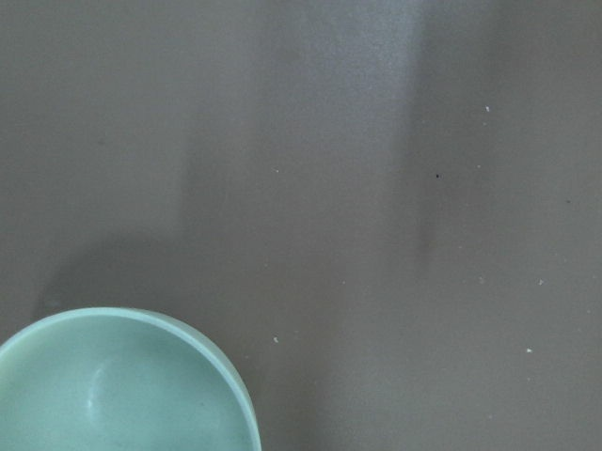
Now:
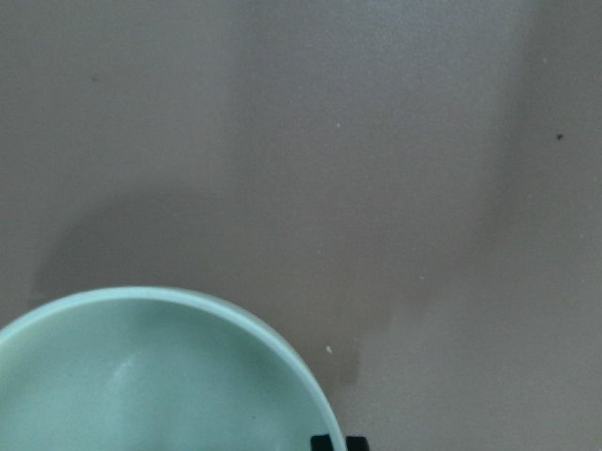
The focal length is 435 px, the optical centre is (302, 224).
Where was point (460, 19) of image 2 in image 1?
[361, 94]
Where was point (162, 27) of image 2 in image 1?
[149, 104]
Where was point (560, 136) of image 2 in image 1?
[438, 176]
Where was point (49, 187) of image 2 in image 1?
[64, 220]
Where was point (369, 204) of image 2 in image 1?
[301, 228]
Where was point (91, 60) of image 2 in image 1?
[97, 128]
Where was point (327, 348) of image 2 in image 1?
[275, 338]
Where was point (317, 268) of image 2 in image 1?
[265, 277]
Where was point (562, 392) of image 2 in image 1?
[456, 370]
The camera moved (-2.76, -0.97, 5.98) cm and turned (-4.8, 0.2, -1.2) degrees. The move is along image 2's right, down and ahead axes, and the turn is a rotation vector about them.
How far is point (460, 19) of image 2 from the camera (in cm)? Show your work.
Match in image 1: (361, 94)
Lens distortion: small
Corrected for the turn = (361, 94) rotated by (4.8, -0.2, 1.2) degrees = (364, 55)
Parallax in x = 364 − 460 = -96 px
Pixels from centre = 364 − 302 = 62 px
Depth = (focal length × move right − pixels from centre × move ahead) ÷ parallax = (435 × (-2.76) − 62 × 5.98) ÷ (-96) = (-1200.6 − 370.76) ÷ (-96) = -1571.36 ÷ (-96) = 16.4 cm
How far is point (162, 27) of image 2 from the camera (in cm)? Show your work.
Match in image 1: (149, 104)
Lens distortion: small
Corrected for the turn = (149, 104) rotated by (4.8, -0.2, 1.2) degrees = (146, 60)
Parallax in y = 60 − 27 = 33 px
Pixels from centre = 60 − 224 = -164 px
Depth = (focal length × move down − pixels from centre × move ahead) ÷ parallax = (435 × (-0.97) − (-164) × 5.98) ÷ 33 = (-421.95 − (-980.72)) ÷ 33 = 558.77 ÷ 33 = 16.9 cm
